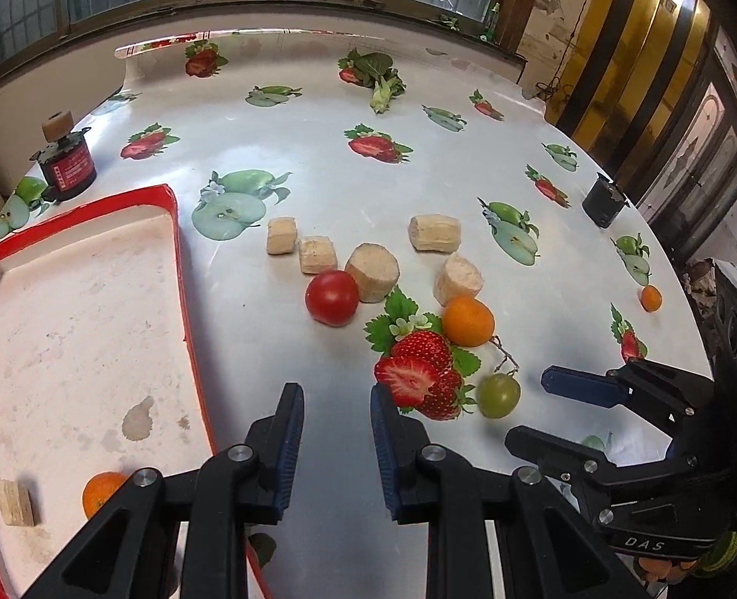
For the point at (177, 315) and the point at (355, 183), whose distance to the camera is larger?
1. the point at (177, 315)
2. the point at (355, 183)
2.
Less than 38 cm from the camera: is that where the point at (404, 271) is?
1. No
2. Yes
2.
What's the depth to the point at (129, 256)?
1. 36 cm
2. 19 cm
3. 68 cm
2.
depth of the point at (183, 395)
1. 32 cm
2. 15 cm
2.
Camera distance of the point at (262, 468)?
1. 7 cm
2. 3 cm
1.
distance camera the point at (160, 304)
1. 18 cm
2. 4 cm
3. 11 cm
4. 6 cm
1.
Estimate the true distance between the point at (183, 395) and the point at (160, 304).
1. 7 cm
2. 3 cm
1.
